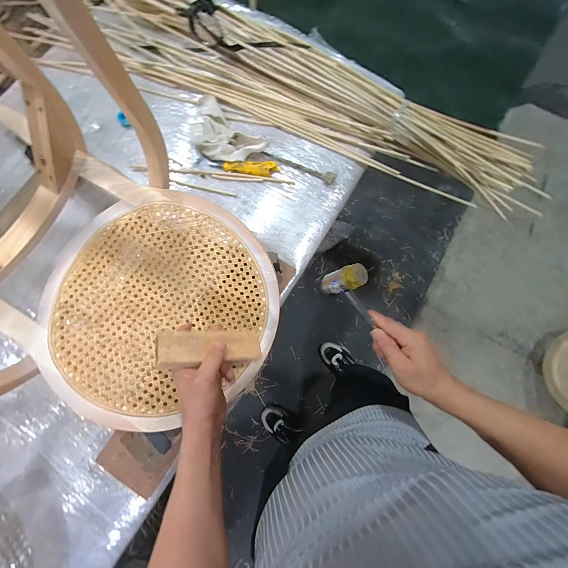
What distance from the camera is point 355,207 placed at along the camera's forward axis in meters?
1.490

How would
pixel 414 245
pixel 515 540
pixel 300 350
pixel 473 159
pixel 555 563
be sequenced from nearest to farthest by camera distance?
1. pixel 555 563
2. pixel 515 540
3. pixel 473 159
4. pixel 300 350
5. pixel 414 245

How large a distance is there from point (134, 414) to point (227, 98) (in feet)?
2.524

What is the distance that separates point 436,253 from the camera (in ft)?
4.669

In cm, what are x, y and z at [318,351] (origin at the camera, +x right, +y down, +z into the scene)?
(16.8, 32.4, 131.6)

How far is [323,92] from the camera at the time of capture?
0.686 metres

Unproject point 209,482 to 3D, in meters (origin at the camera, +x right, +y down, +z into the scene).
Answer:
(-0.098, 0.263, 0.368)

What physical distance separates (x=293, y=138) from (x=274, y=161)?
0.084 meters

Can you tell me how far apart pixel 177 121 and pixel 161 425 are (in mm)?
722

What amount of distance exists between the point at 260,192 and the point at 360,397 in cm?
53.1

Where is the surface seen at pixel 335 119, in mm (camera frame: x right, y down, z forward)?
(134, -425, 707)

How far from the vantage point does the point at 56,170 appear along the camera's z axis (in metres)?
0.537

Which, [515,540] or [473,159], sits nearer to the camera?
[515,540]

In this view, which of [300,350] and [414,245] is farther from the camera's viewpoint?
[414,245]

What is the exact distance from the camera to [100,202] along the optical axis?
0.707m

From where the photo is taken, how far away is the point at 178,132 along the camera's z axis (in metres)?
0.720

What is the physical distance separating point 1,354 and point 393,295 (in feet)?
4.659

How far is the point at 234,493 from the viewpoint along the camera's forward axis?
121.6cm

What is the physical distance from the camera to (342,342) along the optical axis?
53.71 inches

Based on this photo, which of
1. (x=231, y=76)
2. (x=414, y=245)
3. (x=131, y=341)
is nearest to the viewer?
(x=131, y=341)

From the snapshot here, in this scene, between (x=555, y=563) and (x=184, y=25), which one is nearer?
(x=555, y=563)

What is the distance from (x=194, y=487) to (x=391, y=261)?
1.311 m

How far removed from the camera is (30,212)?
1.897 ft
